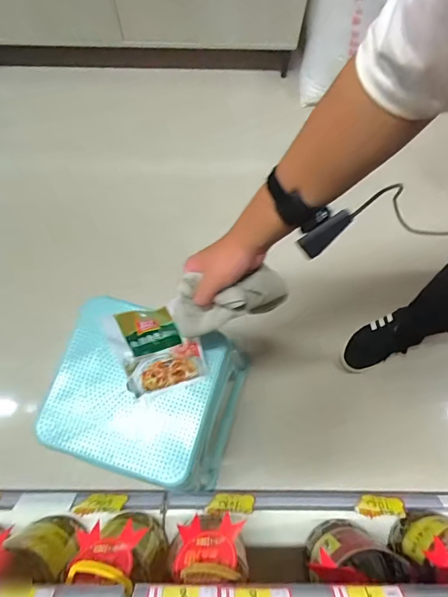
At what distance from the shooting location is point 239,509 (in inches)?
35.18

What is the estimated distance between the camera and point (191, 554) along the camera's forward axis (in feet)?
2.075

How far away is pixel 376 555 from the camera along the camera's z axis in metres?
0.679

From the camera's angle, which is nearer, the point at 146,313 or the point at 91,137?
the point at 146,313

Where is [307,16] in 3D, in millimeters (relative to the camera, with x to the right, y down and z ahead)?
(292, -992, 1448)

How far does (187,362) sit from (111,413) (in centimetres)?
15.2

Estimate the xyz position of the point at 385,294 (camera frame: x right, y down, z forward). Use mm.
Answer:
(490, -11, 1247)

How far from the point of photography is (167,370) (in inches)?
26.85

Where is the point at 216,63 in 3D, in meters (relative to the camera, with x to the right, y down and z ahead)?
(-0.029, -0.856, 1.497)

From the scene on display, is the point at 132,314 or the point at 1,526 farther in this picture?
the point at 1,526

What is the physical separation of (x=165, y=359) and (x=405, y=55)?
0.510m

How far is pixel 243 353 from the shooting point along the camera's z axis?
117.4 cm

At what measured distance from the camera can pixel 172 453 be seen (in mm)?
689

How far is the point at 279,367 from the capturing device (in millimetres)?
1233

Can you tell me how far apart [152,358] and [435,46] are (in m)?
0.533

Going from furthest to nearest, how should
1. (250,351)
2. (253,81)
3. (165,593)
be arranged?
(253,81)
(250,351)
(165,593)

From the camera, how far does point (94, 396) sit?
0.676m

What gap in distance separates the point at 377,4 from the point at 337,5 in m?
0.125

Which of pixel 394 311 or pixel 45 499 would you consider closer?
pixel 45 499

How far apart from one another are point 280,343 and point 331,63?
3.141 ft

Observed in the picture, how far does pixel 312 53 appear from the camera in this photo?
133.5cm

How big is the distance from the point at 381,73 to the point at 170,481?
24.76 inches

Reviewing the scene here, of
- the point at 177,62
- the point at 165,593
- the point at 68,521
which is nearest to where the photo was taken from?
the point at 165,593
